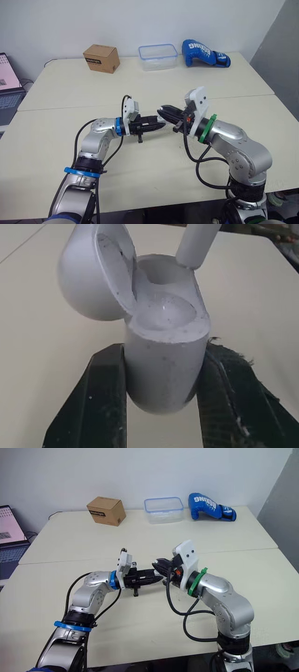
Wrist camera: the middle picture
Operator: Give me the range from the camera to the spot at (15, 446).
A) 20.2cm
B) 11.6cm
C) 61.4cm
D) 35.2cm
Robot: A
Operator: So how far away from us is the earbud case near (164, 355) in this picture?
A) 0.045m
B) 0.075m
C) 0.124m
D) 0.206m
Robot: B
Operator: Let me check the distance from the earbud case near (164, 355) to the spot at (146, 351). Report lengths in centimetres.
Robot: 0.4cm
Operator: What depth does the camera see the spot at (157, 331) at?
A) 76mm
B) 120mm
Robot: A
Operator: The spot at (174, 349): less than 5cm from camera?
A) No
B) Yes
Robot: A
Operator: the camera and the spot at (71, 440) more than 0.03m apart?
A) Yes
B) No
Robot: A
